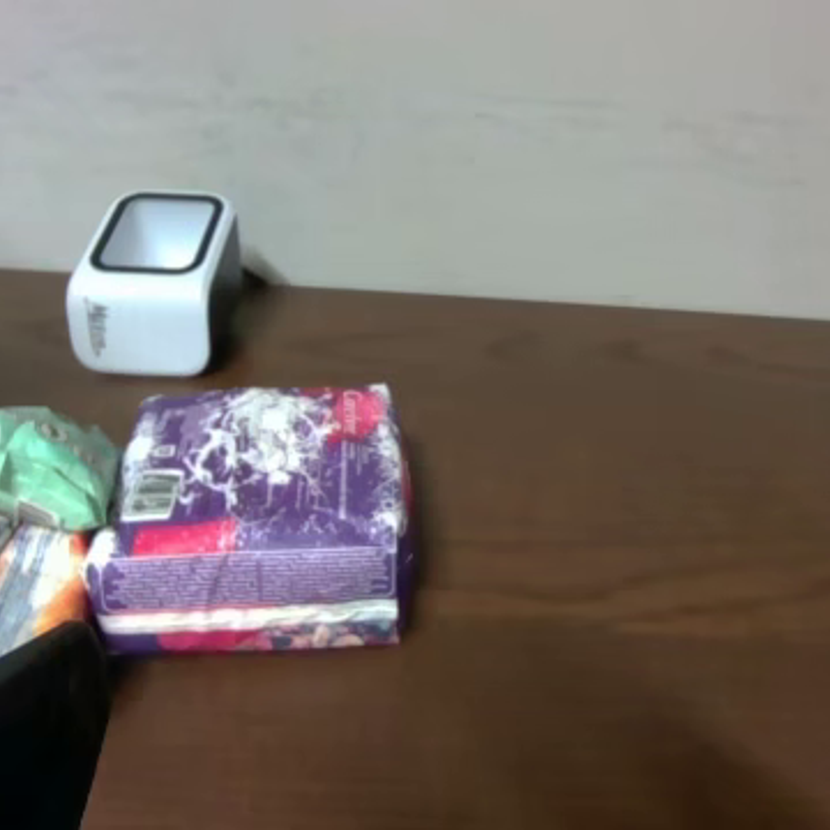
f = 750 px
Operator: How far away along the pointing direction is the white barcode scanner at (155, 280) from the gripper fingertips?
Robot: about 0.374 m
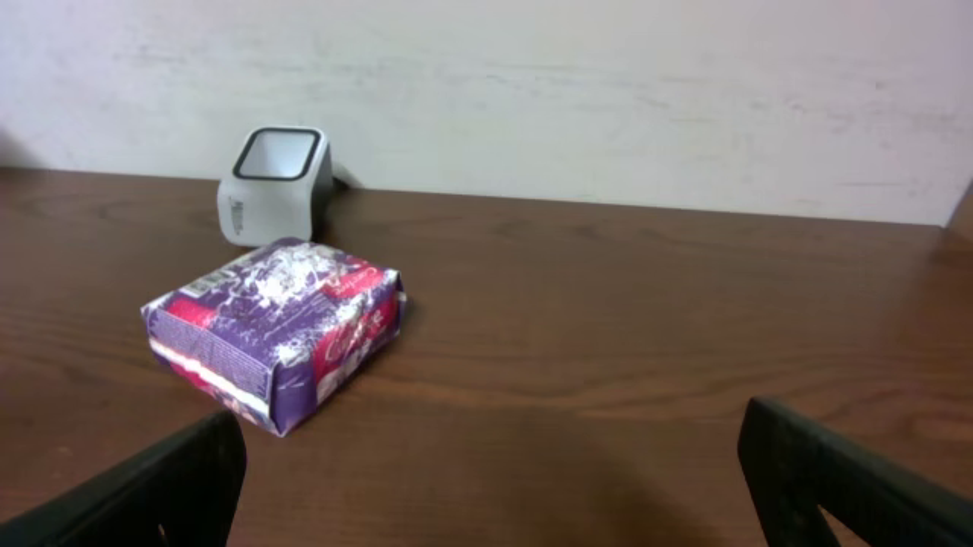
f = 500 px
Operator: How far away along the pointing direction is the purple snack pack at (271, 327) from the gripper fingertips?
Robot: about 0.175 m
